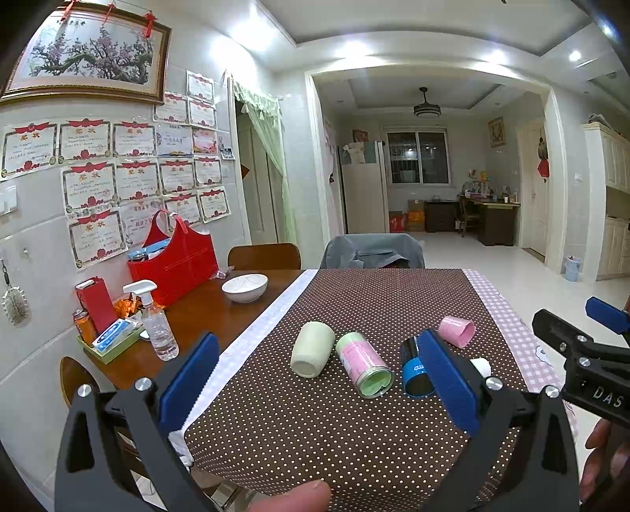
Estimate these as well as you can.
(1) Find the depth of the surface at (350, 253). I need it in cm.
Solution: Its depth is about 122.2 centimetres.
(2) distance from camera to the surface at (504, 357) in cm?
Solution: Looks like 37.2 centimetres.
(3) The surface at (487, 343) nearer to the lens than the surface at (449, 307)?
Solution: Yep
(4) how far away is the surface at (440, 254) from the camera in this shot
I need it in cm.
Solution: That's 318.2 centimetres.
